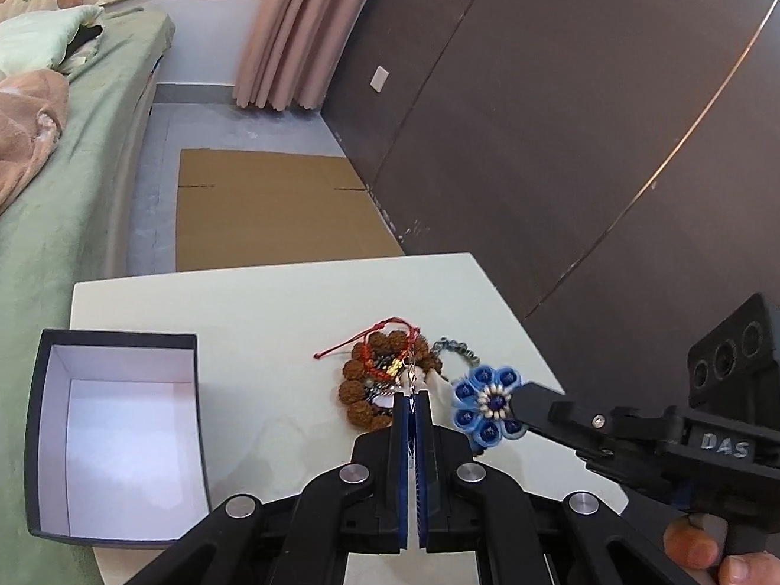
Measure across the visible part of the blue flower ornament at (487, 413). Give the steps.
Actual span ≈ 3.9 cm
Opposite edges: (483, 364), (491, 447)
Span in the image = √((491 - 483)² + (447 - 364)²) = 83 px
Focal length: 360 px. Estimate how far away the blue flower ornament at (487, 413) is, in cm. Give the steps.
Distance = focal length × actual span / span in the image = 360 × 3.9 / 83 = 16.9 cm
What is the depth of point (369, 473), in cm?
7.9
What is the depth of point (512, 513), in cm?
6.4
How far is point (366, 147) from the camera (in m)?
1.32
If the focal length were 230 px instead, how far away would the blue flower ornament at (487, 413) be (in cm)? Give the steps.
Distance = focal length × actual span / span in the image = 230 × 3.9 / 83 = 10.8 cm
